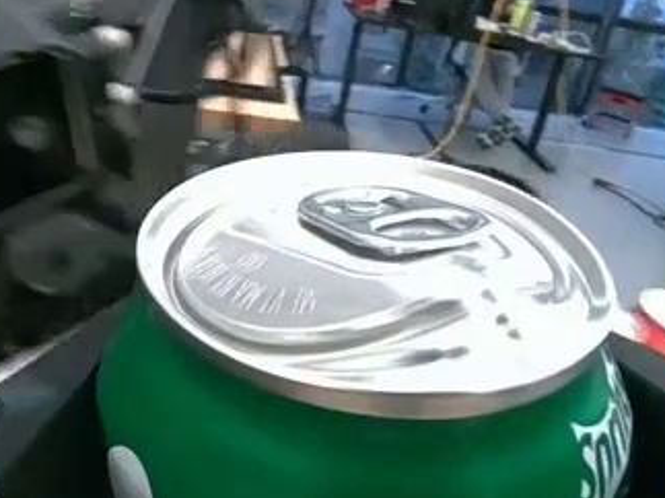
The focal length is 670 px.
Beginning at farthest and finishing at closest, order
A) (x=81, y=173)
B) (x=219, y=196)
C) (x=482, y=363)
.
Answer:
(x=81, y=173)
(x=219, y=196)
(x=482, y=363)

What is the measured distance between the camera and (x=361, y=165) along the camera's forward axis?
0.095 meters

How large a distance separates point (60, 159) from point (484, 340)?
14.1 cm

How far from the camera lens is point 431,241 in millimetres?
78

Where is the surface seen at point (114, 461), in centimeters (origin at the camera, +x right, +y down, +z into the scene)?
(-2.3, 2.2, 6.9)

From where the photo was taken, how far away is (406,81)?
4.230m

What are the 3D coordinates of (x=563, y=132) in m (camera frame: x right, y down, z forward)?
(1.637, -0.834, 4.837)

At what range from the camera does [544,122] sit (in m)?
4.377

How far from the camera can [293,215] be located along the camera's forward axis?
8.2 cm

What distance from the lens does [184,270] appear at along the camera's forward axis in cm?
7.0

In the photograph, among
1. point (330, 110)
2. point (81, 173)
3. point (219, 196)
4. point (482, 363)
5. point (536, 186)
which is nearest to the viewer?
point (482, 363)

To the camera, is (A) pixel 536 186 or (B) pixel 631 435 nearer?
(B) pixel 631 435

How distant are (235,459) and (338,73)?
4.178 meters

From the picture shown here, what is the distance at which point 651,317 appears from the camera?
1.115 ft

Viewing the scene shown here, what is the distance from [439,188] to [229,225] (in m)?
0.030

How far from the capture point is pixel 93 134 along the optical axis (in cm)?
17.6

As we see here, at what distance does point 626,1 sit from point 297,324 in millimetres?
5090

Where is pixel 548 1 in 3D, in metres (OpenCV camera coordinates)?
(1.420, -1.638, 4.433)

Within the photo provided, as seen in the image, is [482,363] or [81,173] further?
[81,173]

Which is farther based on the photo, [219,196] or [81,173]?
[81,173]

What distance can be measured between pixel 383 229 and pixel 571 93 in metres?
5.062

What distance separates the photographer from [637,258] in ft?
10.391

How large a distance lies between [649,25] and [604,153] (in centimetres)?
89.8
